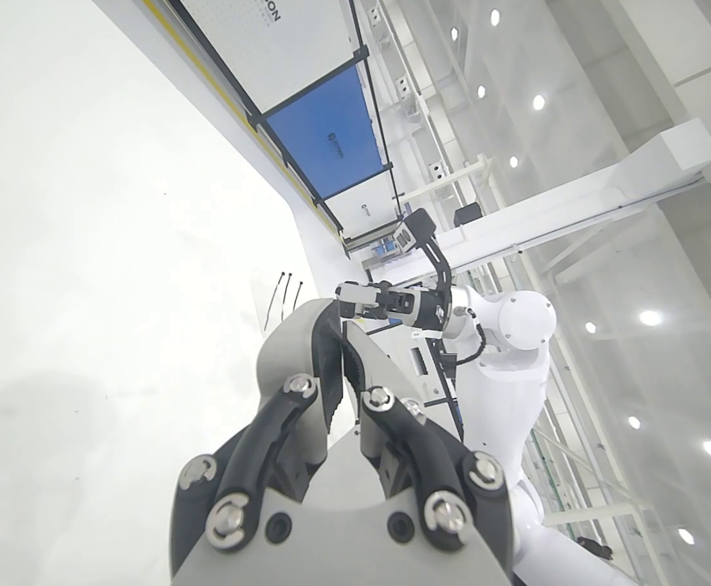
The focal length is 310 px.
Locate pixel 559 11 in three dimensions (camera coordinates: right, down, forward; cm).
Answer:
(190.6, -264.1, 295.5)

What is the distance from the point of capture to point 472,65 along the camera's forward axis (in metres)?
4.207

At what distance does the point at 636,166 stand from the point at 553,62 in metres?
1.644

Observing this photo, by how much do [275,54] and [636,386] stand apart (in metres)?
4.628

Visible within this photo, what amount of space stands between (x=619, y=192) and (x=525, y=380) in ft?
9.637

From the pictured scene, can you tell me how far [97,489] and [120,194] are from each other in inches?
9.99

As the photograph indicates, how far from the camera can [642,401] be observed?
321.6 cm

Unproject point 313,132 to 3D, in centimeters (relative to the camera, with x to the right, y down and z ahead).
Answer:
(-38.3, -143.2, 275.8)

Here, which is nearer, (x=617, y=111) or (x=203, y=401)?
(x=203, y=401)

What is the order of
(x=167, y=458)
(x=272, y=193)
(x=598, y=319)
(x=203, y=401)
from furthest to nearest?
(x=598, y=319) > (x=272, y=193) > (x=203, y=401) > (x=167, y=458)

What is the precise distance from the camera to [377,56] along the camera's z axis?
4.605 m

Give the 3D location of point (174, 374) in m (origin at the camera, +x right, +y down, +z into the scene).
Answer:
(-0.170, 0.076, 0.262)

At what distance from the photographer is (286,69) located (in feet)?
7.097

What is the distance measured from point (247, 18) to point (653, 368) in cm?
454.8

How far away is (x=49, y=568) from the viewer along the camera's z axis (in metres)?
0.123

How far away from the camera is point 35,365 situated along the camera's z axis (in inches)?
6.31

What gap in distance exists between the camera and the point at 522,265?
4.822 meters

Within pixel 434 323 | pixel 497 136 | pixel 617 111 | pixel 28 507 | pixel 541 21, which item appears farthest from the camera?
pixel 497 136

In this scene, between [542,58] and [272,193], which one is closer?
[272,193]

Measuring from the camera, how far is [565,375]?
4.424m

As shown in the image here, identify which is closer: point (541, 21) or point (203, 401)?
point (203, 401)

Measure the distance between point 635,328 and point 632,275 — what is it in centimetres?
57.3

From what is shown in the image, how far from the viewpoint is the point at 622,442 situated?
3.588m
